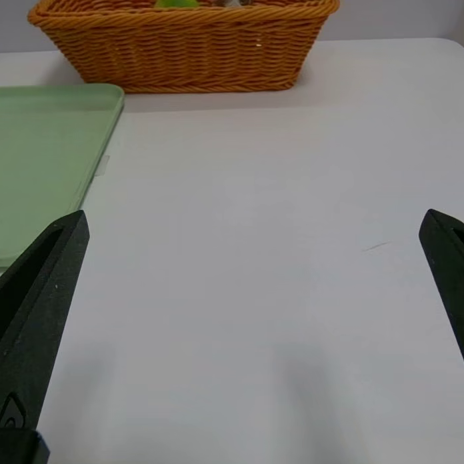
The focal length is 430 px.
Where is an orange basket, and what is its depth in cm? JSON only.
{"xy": [204, 49], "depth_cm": 41.3}
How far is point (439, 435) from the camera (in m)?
0.182
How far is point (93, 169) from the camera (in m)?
0.347
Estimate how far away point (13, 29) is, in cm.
57.2
